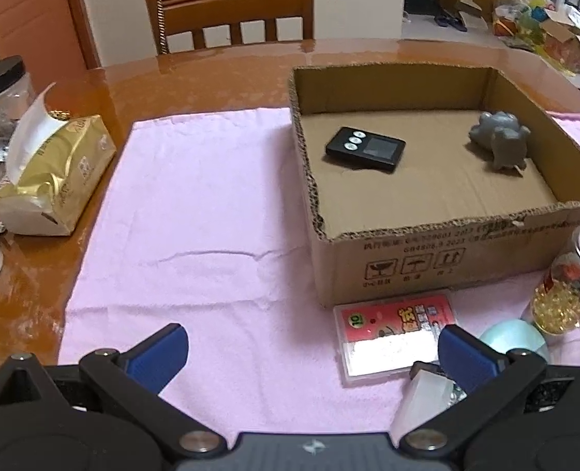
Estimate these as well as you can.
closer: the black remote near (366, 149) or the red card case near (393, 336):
The red card case.
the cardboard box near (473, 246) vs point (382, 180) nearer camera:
The cardboard box near (473, 246).
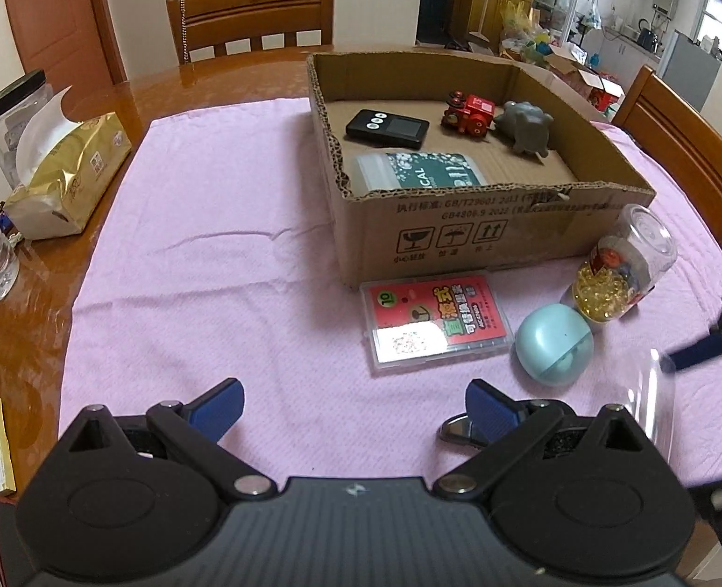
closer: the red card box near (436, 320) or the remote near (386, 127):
The red card box.
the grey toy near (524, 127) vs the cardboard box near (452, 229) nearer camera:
The cardboard box.
